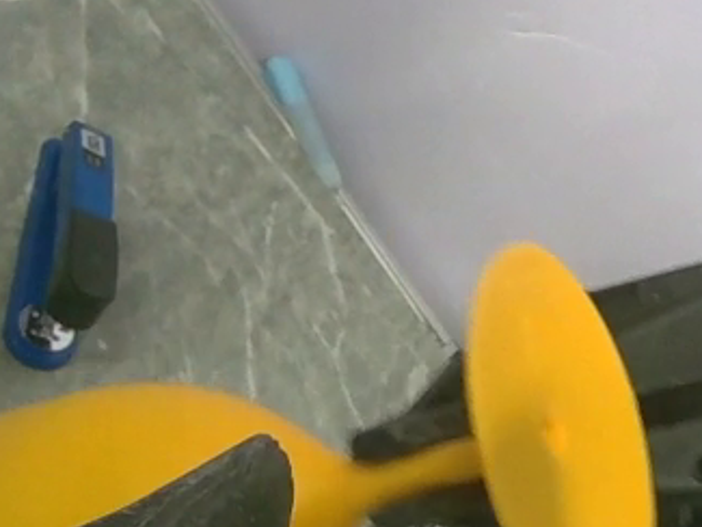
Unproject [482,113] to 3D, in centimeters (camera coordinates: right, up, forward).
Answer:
(10.5, 11.7, 73.3)

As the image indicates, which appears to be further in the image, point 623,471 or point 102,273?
point 102,273

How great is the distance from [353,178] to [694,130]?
29.7 cm

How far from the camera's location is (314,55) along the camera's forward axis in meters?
0.805

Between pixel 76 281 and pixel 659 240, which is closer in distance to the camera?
pixel 76 281

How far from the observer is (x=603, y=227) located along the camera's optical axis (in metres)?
0.704

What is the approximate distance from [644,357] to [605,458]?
5.4 centimetres

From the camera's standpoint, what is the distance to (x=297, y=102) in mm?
801

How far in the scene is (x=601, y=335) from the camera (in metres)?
0.183

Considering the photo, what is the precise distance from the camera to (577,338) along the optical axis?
0.174 metres

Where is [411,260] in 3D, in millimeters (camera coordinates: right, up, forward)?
(55, 2, 815)

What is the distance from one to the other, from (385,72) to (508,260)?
0.625 metres

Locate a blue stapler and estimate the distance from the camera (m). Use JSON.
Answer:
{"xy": [63, 242], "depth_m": 0.522}

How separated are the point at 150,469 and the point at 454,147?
58.7 centimetres

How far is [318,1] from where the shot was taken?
2.575 feet

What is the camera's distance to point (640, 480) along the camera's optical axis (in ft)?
0.590

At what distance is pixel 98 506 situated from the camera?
193 millimetres

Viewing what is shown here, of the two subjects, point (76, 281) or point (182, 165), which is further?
point (182, 165)
